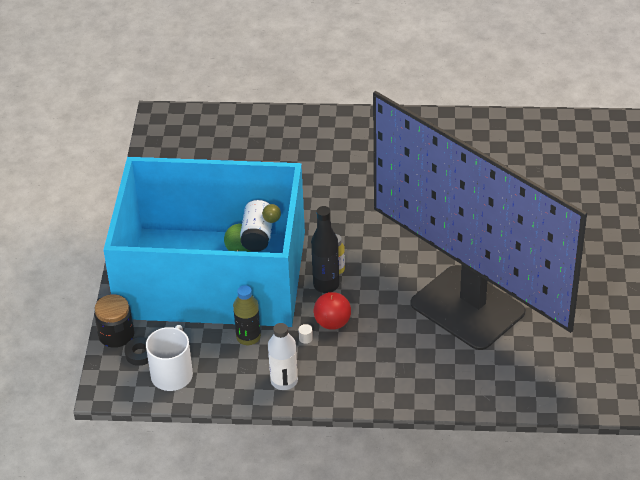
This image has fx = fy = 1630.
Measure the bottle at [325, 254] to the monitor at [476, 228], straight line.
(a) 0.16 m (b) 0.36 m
(b)
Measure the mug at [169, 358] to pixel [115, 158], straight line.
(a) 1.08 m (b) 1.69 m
(b)
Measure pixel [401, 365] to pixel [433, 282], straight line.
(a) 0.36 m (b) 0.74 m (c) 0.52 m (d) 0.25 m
(d)
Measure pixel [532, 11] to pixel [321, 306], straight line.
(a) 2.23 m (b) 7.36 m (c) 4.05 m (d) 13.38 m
(a)
